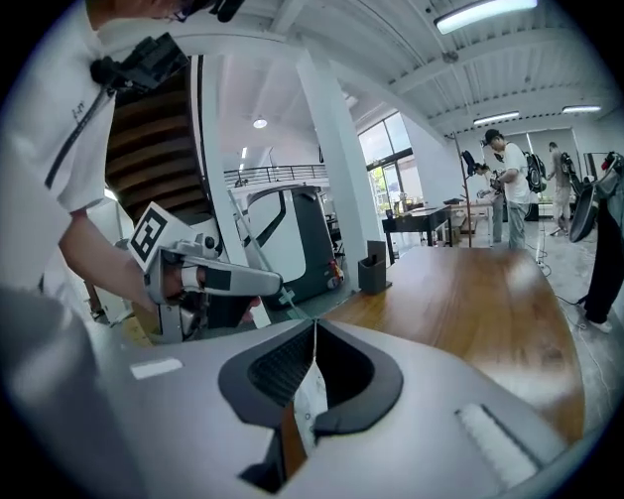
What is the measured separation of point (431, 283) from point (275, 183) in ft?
22.23

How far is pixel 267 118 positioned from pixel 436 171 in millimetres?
6286

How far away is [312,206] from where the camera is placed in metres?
1.28

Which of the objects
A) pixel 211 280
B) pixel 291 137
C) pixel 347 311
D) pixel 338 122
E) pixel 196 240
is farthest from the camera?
pixel 291 137

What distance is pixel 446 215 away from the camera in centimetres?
128.5

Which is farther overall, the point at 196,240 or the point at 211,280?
the point at 196,240

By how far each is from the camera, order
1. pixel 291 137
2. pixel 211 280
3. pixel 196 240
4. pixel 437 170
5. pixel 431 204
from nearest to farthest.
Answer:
pixel 211 280
pixel 196 240
pixel 437 170
pixel 431 204
pixel 291 137

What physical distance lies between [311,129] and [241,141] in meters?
3.15

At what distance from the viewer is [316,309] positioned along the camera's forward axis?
114.9cm

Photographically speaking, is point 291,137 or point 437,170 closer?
point 437,170

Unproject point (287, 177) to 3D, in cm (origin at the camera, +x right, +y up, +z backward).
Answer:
(-114.0, 329.8, -638.1)

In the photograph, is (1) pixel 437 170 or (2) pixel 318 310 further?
(1) pixel 437 170

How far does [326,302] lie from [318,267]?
1.004 feet

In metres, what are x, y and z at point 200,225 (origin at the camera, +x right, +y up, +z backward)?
(-1.054, 0.222, -1.230)

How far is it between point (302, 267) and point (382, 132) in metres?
6.66

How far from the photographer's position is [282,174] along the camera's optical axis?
20.566 ft

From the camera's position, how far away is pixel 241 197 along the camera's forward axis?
18.058 ft

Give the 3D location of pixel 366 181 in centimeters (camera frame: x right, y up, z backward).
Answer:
(39.7, 50.0, -99.6)

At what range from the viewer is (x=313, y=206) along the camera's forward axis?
4.237 feet

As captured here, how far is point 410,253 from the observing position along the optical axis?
673 millimetres

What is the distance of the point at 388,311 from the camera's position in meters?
0.35

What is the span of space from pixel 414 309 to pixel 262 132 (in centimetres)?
740.0

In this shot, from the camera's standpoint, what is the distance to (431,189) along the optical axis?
3985mm
